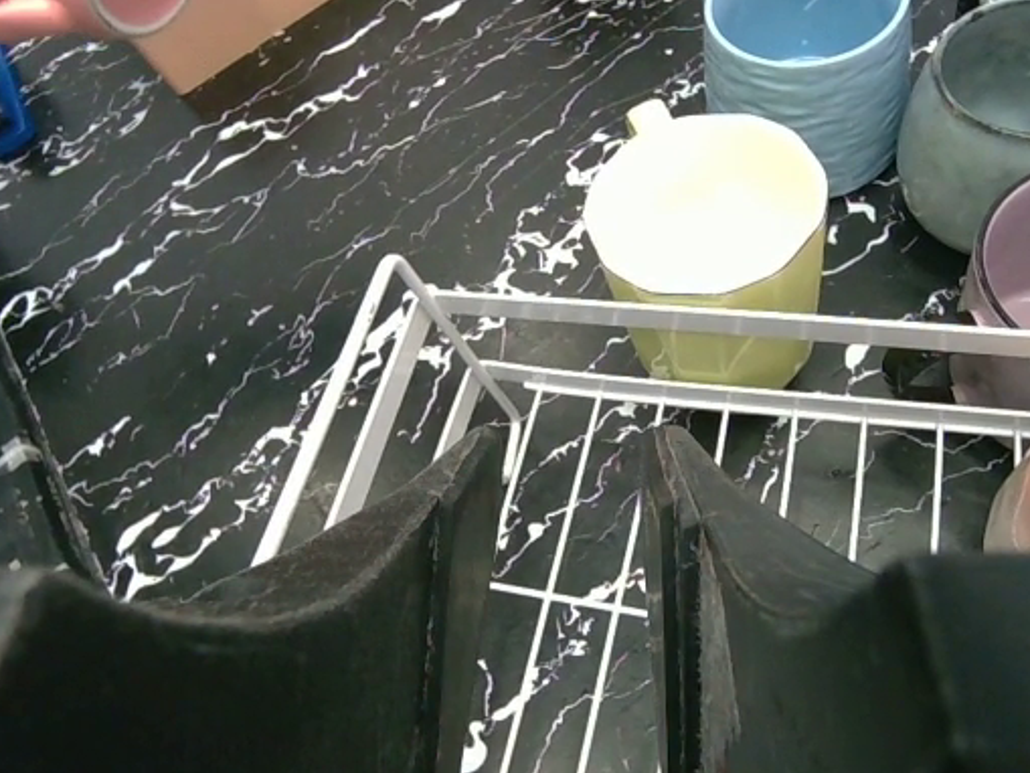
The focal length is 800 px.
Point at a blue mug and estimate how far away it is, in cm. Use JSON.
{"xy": [804, 9], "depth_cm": 38.8}
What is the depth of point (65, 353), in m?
0.461
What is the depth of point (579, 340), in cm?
39.1
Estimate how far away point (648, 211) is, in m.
0.276
